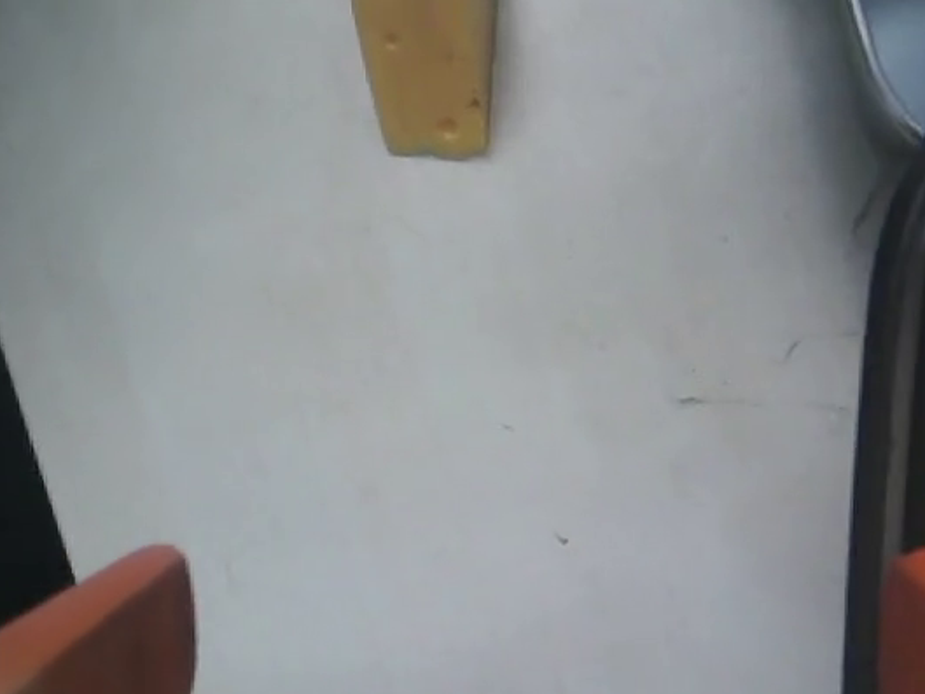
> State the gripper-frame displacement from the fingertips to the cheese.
3.3cm to the left, then 6.9cm up, then 16.4cm forward
